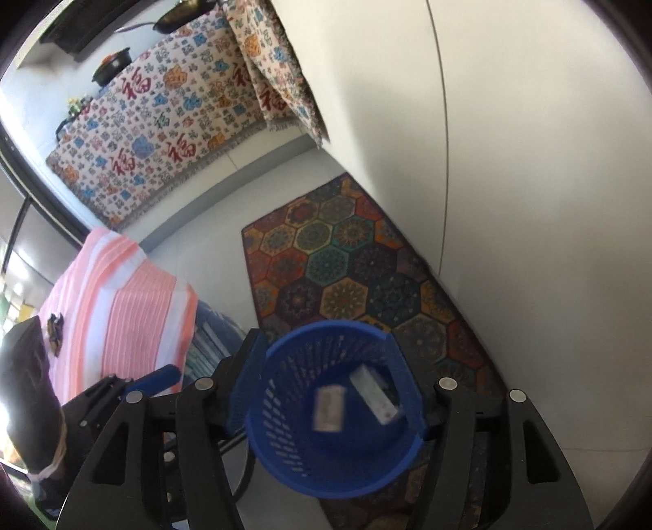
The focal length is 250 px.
Query: depth from camera for the point at column 469, row 323
A: 429 millimeters
B: 930 millimeters
C: 291 millimeters
D: 631 millimeters
Result: A
Query: Which is farther out, the point at column 260, row 401 or the point at column 352, row 187?
A: the point at column 352, row 187
B: the point at column 260, row 401
Result: A
Query: Please tell me whether the point at column 376, row 411 or the point at column 344, row 265 is farther from the camera.
A: the point at column 344, row 265
B: the point at column 376, row 411
Result: A
Query: What depth would a depth sensor at the camera report for the point at column 340, row 278?
A: 677 millimeters
B: 143 millimeters
C: 311 millimeters
D: 1473 millimeters
Result: A
Query: Depth to the point at column 313, row 268, please.
A: 721 millimeters
B: 466 millimeters
Result: A
